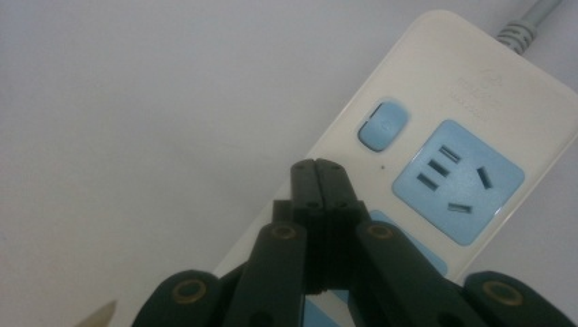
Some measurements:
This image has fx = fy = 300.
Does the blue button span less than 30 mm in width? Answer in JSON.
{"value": true}
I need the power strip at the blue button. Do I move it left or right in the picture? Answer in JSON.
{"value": "left"}
